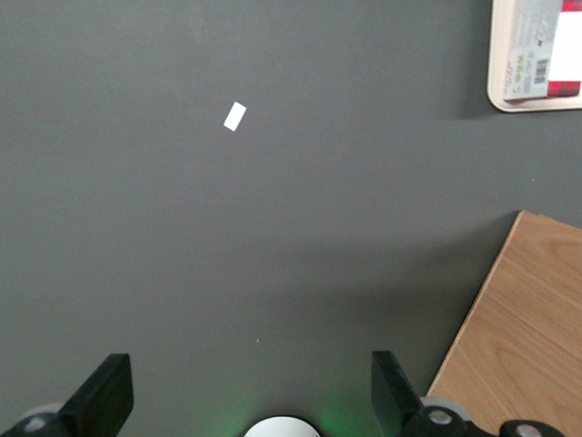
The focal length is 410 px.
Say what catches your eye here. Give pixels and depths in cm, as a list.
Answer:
- drawer cabinet [541, 335]: 50.3 cm
- tray [500, 68]: 57.6 cm

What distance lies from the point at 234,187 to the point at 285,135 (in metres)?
0.11

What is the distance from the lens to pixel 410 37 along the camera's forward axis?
56.7 cm

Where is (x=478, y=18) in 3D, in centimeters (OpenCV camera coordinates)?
(25.4, -27.1, 56.4)

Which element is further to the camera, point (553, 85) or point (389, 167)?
point (389, 167)

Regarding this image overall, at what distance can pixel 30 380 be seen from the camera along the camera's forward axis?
2.212ft

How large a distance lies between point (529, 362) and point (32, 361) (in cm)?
74.3

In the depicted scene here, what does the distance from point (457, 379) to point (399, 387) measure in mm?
587

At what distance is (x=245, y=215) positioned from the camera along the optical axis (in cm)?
61.9

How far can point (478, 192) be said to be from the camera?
2.039ft

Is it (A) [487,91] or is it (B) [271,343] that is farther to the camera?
(B) [271,343]

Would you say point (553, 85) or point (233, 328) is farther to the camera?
point (233, 328)

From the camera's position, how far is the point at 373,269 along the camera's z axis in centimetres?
64.5

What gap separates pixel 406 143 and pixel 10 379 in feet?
2.46

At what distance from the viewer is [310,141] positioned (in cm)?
59.6

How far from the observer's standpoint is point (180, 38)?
55.8cm

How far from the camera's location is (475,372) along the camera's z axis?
0.59 meters

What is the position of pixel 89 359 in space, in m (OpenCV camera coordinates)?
(-0.335, 0.234, 0.668)
